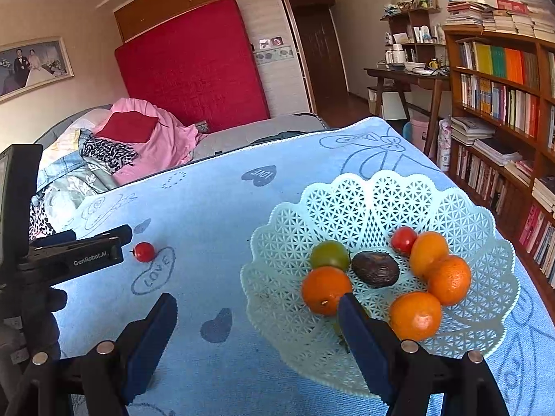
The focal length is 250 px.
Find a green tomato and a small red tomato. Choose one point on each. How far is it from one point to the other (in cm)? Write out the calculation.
Green tomato: pixel (330, 254), depth ~ 20.2 cm
Small red tomato: pixel (404, 239), depth ~ 20.2 cm
Difference across the image ~ 7.5 cm
Depth difference = 20.2 - 20.2 = 0.0 cm
Distance = sqrt(difference across the image**2 + depth difference**2) = sqrt(7.5**2 + 0.0**2) = 7.5 cm
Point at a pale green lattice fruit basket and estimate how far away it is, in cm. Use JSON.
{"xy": [380, 205], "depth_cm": 23.8}
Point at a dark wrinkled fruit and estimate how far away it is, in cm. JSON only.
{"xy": [375, 269], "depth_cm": 18.0}
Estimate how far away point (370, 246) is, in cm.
23.5
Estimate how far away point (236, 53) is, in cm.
245.0
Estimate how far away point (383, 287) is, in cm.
17.8
